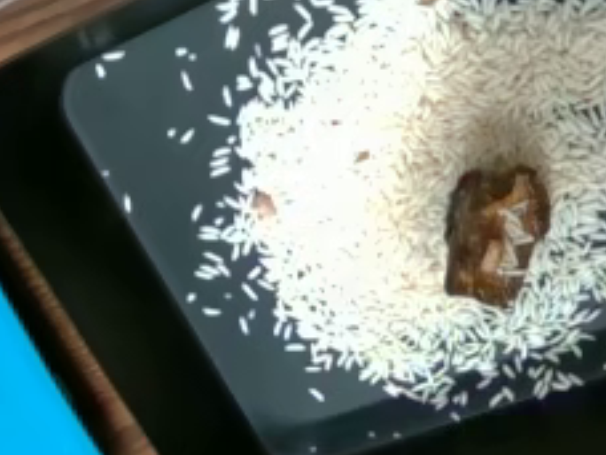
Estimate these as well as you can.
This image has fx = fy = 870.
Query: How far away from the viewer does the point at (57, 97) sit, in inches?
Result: 11.1 in.
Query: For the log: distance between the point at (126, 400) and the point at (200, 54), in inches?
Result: 4.4 in.
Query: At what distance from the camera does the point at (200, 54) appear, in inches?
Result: 10.6 in.
